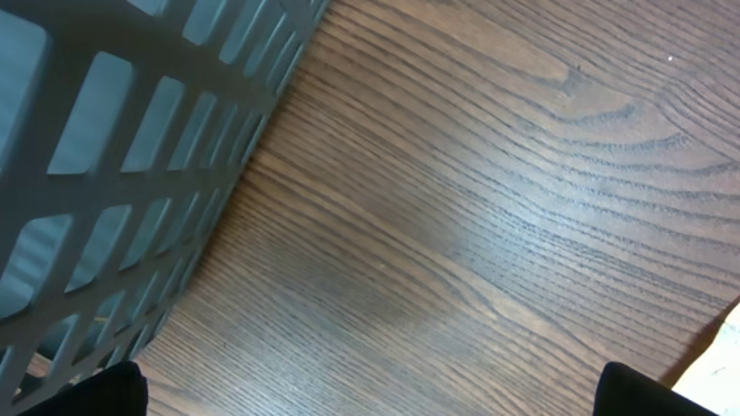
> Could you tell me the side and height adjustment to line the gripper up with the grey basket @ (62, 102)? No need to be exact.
54 mm left, 61 mm up
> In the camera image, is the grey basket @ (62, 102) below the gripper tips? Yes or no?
no
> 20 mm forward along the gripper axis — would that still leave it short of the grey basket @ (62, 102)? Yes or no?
no
